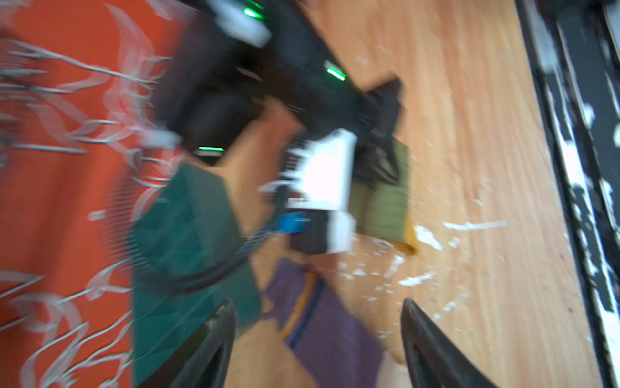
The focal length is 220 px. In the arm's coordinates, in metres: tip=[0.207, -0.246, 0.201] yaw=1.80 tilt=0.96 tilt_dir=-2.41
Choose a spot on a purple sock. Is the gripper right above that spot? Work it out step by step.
Purple sock: at (331, 335)
Spot straight below the gripper: (407, 285)
Error right in the image ≈ -0.092 m
Error up in the image ≈ -0.055 m
Image right, in the arm's axes = (cos(yaw), sin(yaw)) = (cos(1.80), sin(1.80)) = (-0.227, 0.974)
Image up, in the arm's axes = (-sin(yaw), cos(yaw)) = (-0.974, -0.227)
Move = error right × image right + error up × image up = -0.092 × (-0.227, 0.974) + (-0.055) × (-0.974, -0.227) = (0.074, -0.077) m
Target = tip + move = (0.207, -0.246) + (0.074, -0.077) = (0.281, -0.323) m
Length of the move = √(0.074² + (-0.077)²) = 0.107 m
Lined up (within 0.02 m)? 0.107 ≥ 0.02, so no
